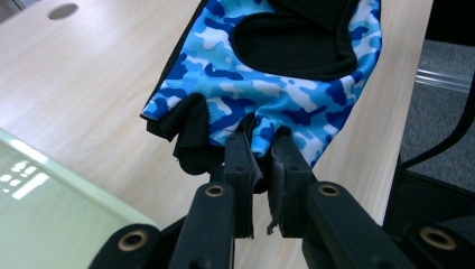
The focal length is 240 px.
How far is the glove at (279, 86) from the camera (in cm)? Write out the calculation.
Actual span ≈ 8.4 cm
Opposite edges: (156, 86), (363, 86)
Span in pixels = 363 - 156 = 207 px
Depth = focal length · actual span / span in pixels = 240 · 8.4 / 207 = 9.7 cm
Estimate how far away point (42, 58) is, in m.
0.333
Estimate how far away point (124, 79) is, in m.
0.289
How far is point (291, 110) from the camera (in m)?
0.096
